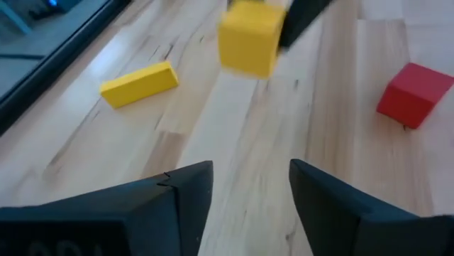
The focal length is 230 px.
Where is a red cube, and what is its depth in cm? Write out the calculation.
Location: (415, 94)
Endpoints: (394, 77), (432, 108)
Span in the image = √((432 − 394)² + (108 − 77)²) = 49 px
Physical span ≈ 3.1 cm
Depth = focal length × physical span / span in the image = 230 × 3.1 / 49 = 14.6 cm
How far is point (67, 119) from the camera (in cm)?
25.2
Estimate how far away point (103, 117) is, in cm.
24.2
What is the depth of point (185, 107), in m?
0.226
